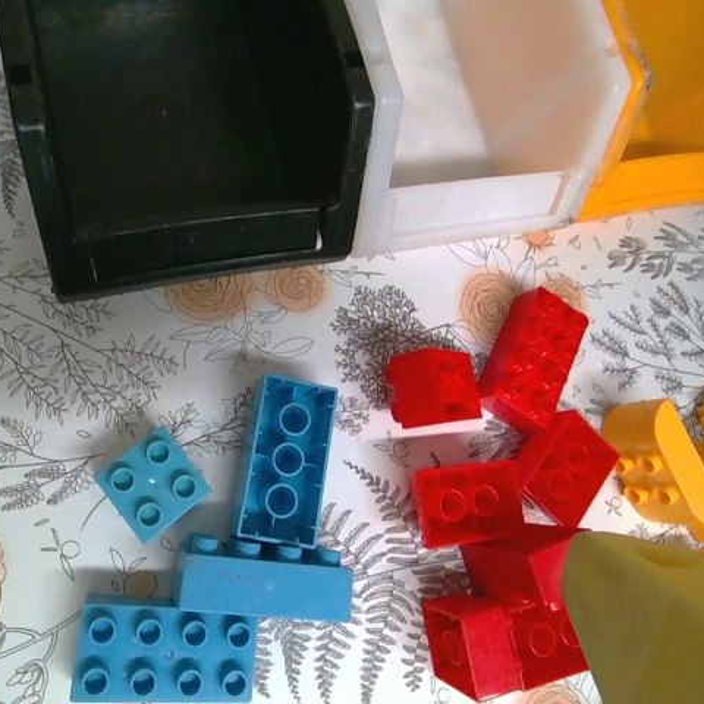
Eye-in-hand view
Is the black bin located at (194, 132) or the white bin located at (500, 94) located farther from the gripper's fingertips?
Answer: white bin
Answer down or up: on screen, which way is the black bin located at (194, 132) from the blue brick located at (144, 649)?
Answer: up
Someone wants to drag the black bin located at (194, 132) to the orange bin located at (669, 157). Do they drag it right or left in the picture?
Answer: right
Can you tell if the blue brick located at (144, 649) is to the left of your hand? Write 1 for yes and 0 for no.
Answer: 1
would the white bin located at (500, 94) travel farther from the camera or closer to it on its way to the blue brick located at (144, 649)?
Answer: closer
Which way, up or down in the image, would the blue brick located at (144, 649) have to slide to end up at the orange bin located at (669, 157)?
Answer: up
